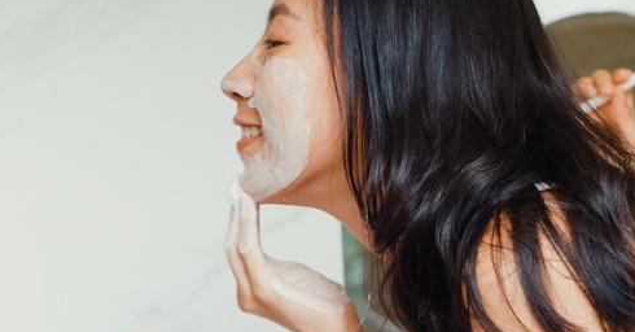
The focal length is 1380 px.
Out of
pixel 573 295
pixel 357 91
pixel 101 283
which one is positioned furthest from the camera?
pixel 101 283

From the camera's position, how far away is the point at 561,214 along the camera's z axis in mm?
844

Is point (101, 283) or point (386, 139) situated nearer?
point (386, 139)

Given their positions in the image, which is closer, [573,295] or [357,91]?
[573,295]

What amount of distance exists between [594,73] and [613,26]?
161mm

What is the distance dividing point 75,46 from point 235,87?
0.61 meters

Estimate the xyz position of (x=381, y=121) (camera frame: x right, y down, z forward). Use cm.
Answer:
(4, -3, 94)

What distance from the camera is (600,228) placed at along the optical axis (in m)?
0.84

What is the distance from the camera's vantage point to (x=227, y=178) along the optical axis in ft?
5.09

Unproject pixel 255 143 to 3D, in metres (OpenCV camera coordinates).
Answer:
(-0.04, -0.02, 1.00)

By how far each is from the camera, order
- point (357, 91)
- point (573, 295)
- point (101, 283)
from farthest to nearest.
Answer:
point (101, 283) → point (357, 91) → point (573, 295)

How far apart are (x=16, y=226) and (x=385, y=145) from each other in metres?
0.73

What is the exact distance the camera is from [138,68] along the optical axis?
1570mm

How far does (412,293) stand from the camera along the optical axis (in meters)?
0.89

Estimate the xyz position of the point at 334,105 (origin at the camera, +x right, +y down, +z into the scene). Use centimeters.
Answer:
(1, -4, 96)

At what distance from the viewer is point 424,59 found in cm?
94

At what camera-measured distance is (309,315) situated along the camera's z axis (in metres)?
1.04

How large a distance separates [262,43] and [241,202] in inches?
4.7

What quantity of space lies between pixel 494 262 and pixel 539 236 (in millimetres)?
33

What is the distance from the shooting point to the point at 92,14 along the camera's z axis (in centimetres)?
158

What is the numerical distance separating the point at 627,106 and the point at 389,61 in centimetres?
59

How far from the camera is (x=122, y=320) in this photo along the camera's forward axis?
1547mm

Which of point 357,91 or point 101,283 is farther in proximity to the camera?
point 101,283
